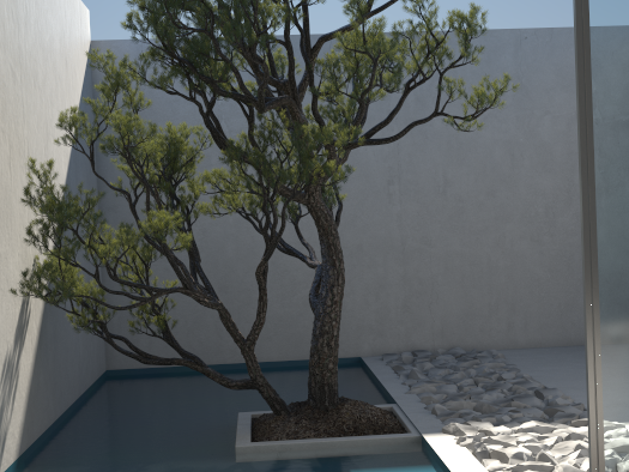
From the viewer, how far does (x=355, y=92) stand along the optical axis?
520 cm

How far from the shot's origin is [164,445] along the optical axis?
5.98m

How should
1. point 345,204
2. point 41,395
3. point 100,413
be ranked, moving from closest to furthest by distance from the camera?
point 41,395, point 100,413, point 345,204

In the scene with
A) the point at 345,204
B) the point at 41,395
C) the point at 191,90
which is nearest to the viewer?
the point at 191,90

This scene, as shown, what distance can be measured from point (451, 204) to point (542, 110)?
113 centimetres

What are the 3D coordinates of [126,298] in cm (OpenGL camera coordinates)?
(-158, -53, -892)

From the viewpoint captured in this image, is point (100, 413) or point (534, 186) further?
point (534, 186)

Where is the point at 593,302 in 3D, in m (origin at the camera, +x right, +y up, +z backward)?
(0.84, -0.20, -3.17)

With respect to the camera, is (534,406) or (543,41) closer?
(534,406)

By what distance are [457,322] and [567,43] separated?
2.59 meters

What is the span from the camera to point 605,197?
125 inches

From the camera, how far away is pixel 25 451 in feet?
19.0

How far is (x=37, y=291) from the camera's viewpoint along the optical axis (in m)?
4.91

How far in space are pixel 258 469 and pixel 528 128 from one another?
4.83m

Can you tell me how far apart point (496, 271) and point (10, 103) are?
4.72 meters

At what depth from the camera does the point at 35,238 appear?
5128mm

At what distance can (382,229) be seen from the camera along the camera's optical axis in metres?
9.04

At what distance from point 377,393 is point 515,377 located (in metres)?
0.98

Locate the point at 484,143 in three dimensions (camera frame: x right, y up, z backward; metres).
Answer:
(1.46, 0.80, -9.08)

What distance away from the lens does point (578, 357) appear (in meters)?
8.40

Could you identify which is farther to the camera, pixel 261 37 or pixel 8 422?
pixel 8 422

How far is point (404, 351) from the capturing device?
9054 millimetres

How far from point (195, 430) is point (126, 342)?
28.0 inches
